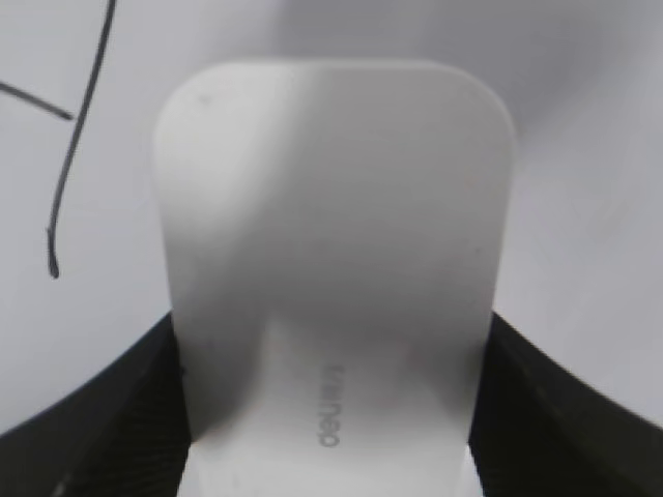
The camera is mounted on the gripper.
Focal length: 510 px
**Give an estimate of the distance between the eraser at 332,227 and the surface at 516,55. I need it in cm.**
A straight line from the eraser at 332,227 to the surface at 516,55 would be 13.2 centimeters long.

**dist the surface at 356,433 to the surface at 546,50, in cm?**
The distance separating the surface at 356,433 and the surface at 546,50 is roughly 15.0 centimeters.

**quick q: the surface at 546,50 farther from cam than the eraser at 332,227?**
Yes

